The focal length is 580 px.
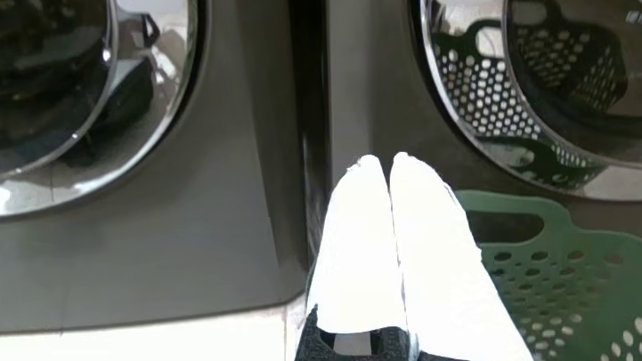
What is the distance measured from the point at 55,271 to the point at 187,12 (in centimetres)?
42.8

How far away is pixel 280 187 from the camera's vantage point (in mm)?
687

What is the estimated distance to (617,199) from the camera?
62.9 centimetres

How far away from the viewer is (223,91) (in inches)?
21.92

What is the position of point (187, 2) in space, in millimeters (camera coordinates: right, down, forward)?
(-108, -145, 479)

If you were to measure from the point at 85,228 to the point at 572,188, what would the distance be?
551mm

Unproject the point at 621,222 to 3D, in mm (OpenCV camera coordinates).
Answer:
(356, 50, 674)

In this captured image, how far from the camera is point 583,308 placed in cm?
69.6

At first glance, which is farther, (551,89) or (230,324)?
(230,324)

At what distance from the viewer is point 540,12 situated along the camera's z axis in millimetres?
469

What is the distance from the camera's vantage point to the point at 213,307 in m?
0.86

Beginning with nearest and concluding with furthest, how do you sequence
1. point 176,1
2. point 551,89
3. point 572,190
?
point 176,1 → point 551,89 → point 572,190

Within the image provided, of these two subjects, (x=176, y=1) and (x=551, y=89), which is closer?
(x=176, y=1)

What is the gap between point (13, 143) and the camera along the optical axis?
0.57m

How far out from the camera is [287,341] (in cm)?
85.7

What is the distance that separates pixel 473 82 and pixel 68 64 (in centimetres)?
35.9

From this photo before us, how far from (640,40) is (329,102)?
286 millimetres

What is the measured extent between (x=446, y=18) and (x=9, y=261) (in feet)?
1.94

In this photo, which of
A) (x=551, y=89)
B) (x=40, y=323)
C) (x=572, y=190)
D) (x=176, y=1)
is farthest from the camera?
(x=40, y=323)

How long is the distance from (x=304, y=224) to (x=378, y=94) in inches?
10.49

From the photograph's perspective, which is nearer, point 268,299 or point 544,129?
point 544,129

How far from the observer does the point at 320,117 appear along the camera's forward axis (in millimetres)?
627

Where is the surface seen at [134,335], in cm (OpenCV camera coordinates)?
(-28.0, 23.3, 87.2)
